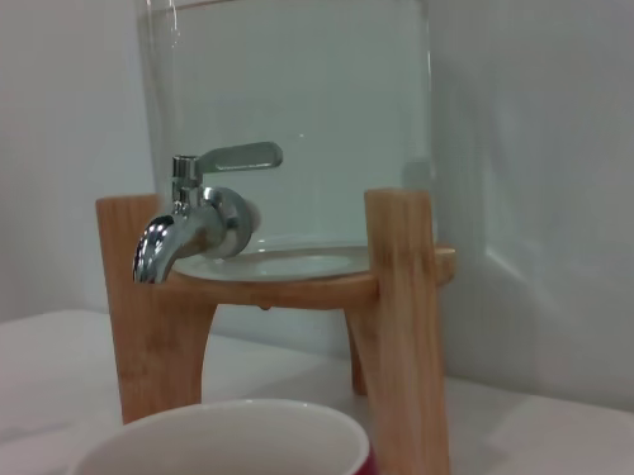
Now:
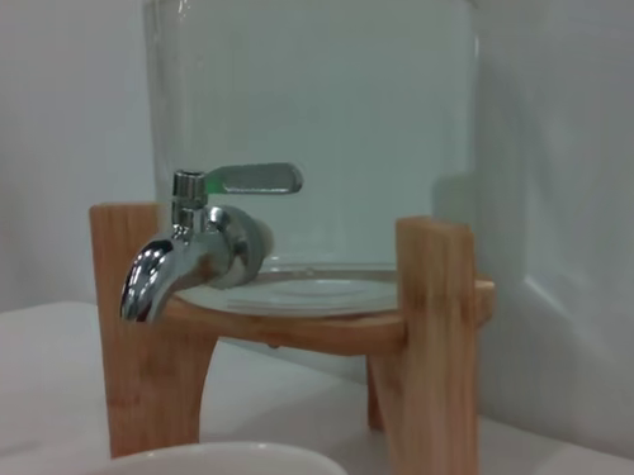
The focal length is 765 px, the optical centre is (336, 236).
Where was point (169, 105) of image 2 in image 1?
[163, 104]
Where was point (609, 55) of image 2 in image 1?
[546, 46]
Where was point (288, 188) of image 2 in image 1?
[270, 162]
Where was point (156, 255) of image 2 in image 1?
[159, 228]
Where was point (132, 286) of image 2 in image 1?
[141, 257]
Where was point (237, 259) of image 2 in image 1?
[230, 231]
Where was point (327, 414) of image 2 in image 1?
[316, 385]
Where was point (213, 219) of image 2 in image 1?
[207, 198]
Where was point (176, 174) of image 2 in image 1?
[175, 158]
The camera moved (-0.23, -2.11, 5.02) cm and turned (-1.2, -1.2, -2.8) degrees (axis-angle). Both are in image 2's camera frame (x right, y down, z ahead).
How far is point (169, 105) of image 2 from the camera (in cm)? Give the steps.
Same point in image 1: (163, 104)
Lens distortion: small
Corrected for the turn = (163, 104) rotated by (1.2, 1.2, 2.8) degrees = (186, 80)
Shift in y = 80 - 105 = -25 px
Pixels from centre = 80 - 236 = -156 px
Depth = (focal length * move down - pixels from centre * move ahead) / shift = (765 * (-2.11) - (-156) * 5.02) / (-25) = (-1614.15 - (-783.12)) / (-25) = -831.03 / (-25) = 33.2 cm
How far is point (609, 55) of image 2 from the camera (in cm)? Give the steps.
Same point in image 1: (546, 46)
Lens distortion: small
Corrected for the turn = (546, 46) rotated by (1.2, 1.2, 2.8) degrees = (574, 39)
Shift in x = 574 - 609 = -35 px
Pixels from centre = 574 - 336 = 238 px
Depth = (focal length * move right - pixels from centre * move ahead) / shift = (765 * (-0.23) - 238 * 5.02) / (-35) = (-175.95 - 1194.76) / (-35) = -1370.71 / (-35) = 39.2 cm
